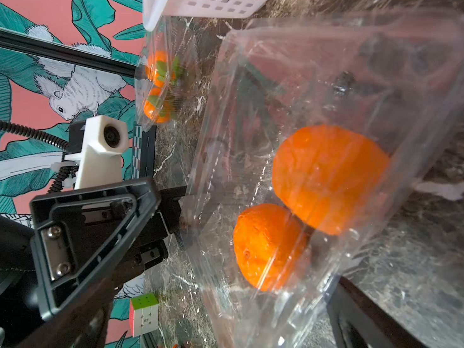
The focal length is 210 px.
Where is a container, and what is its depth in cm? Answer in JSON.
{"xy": [422, 49], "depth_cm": 11.1}
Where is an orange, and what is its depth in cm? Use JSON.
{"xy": [269, 238], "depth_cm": 14.4}
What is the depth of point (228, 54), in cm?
27.1
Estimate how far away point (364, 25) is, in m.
0.135
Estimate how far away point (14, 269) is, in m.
0.172
